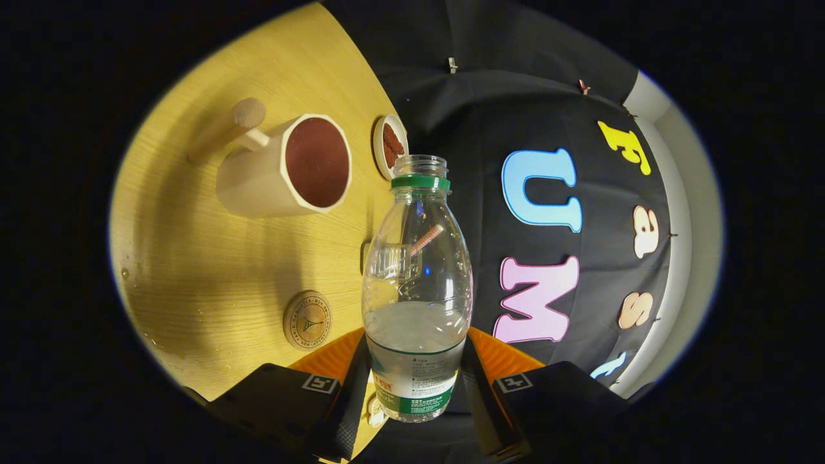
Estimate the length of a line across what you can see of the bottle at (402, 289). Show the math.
True size ~ 5.7 cm
Edges: (362, 289), (472, 289)
Apparent size = 472 - 362 = 110 px
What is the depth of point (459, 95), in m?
0.684
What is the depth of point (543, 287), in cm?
56.7
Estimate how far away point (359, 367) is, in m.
0.090
